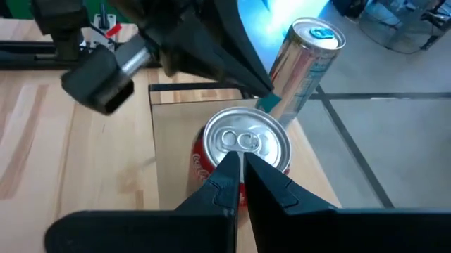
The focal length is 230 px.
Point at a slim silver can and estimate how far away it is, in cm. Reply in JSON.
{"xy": [313, 41], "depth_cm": 20.4}
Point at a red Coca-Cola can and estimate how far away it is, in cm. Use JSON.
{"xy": [242, 130], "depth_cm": 14.3}
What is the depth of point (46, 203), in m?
0.337
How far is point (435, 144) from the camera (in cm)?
180.4
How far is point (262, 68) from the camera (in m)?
0.164
